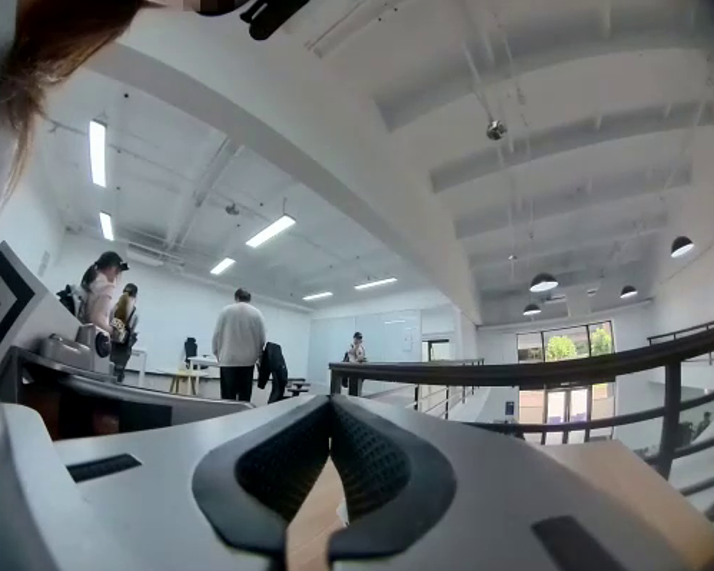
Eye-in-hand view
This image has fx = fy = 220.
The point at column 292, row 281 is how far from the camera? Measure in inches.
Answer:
approx. 287.4 in
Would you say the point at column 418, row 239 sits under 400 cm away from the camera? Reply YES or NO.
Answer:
YES
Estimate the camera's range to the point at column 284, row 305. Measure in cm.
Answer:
approx. 691.0 cm
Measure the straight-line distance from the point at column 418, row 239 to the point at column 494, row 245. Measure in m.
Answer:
approx. 3.795 m
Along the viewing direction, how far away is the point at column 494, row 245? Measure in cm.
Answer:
approx. 515.5 cm
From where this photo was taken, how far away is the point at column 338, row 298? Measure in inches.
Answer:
approx. 290.4 in
